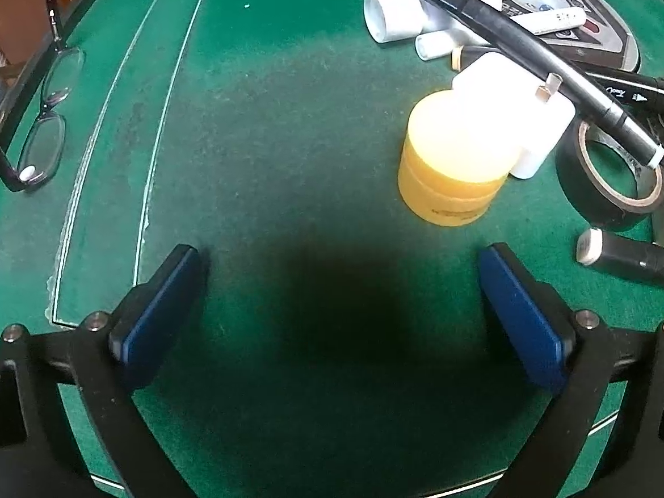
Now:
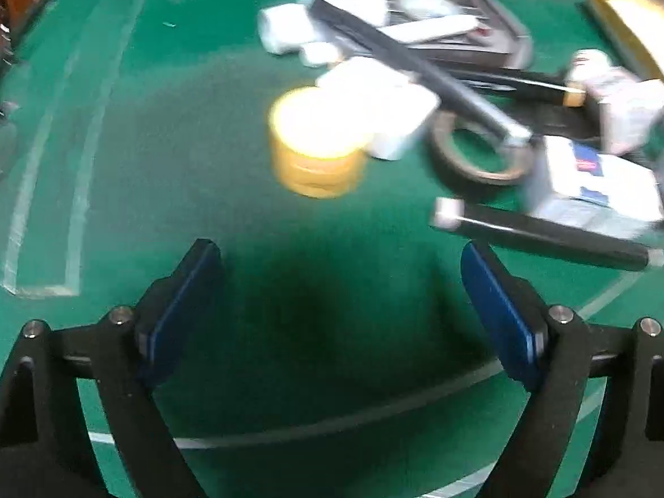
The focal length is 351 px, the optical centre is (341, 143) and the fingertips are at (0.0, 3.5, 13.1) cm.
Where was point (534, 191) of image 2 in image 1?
out of view
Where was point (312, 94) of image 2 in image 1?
[447, 98]
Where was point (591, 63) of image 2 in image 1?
out of view
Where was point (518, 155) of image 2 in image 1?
[657, 178]
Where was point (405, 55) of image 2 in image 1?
[541, 53]
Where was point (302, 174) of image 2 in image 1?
[439, 202]
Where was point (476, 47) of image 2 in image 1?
[589, 45]
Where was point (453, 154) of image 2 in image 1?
[596, 175]
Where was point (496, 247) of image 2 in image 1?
[629, 282]
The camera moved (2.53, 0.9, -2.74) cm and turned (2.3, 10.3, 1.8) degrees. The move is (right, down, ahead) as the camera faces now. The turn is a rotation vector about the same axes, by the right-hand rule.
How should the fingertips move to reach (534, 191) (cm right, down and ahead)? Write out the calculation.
Match in image 1: out of view, so can't triangulate
Depth ≈ 14.3 cm
Right of the camera ≈ 8.9 cm
Down from the camera ≈ 2.2 cm
Offset = (right, down, depth) - fingertips = (8.9, 2.2, 14.3) - (0.0, 3.5, 13.1) = (8.9, -1.3, 1.2) cm
Between the fingers? no
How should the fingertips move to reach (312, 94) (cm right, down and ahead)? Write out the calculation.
Match in image 1: (447, 98)
Lens distortion: small
With the camera's turn undone = (447, 98) rotated by (-2.3, -10.3, -1.8) degrees = (380, 111)
Parallax in x = 380 - 312 = 68 px
Pixels from centre = 380 - 341 = 39 px
Depth = (focal length · move right - pixels from centre · move ahead) / parallax = (351 · 2.53 - 39 · (-2.74)) / 68 = (888.03 - (-106.86)) / 68 = 994.89 / 68 = 14.6 cm
Right of the camera = (x - centre x) · depth / focal length = (312 - 341) · 14.6 / 351 = -1.2 cm
Down from the camera = (y - centre y) · depth / focal length = (94 - 143) · 14.6 / 351 = -2.0 cm
Offset = (right, down, depth) - fingertips = (-1.2, -2.0, 14.6) - (0.0, 3.5, 13.1) = (-1.2, -5.5, 1.5) cm
Between the fingers? no
